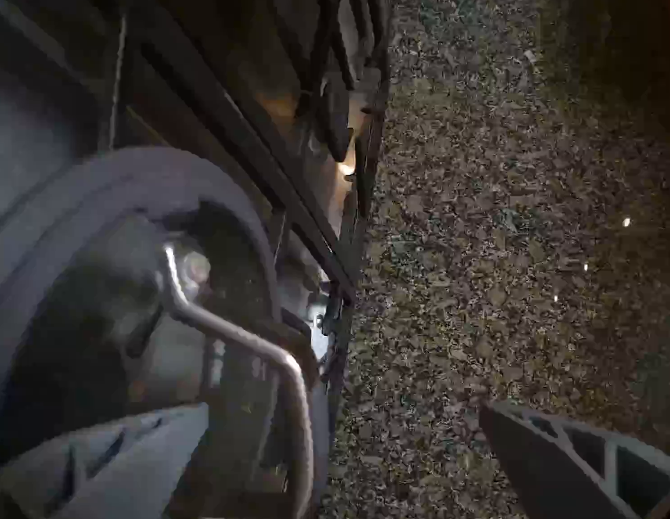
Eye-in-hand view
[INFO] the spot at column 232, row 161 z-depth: 23 cm
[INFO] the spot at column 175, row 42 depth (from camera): 17 cm
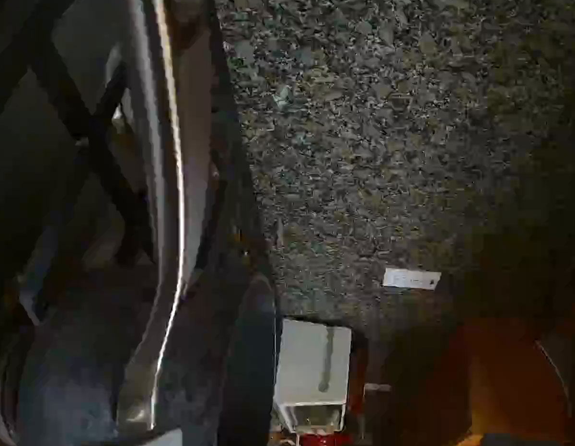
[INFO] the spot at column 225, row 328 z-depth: 19 cm
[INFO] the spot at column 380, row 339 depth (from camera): 123 cm
